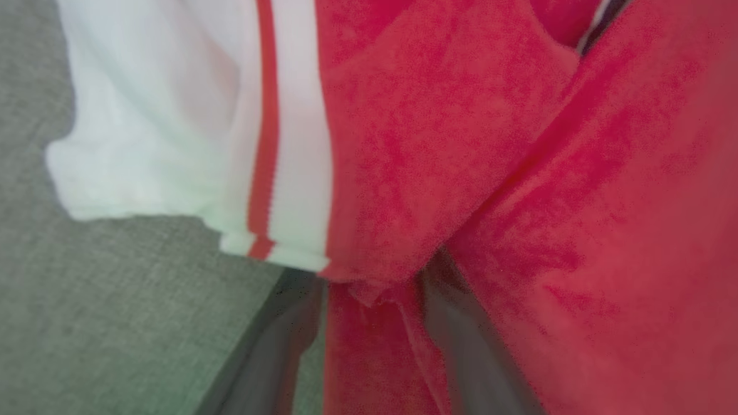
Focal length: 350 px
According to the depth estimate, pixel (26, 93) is 7.6 centimeters from the camera.
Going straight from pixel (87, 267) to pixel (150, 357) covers 2.4 centimeters.
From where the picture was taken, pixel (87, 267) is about 7.7 centimeters away.
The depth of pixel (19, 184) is 7.5 centimeters.
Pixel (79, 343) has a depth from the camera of 7.5 centimeters.
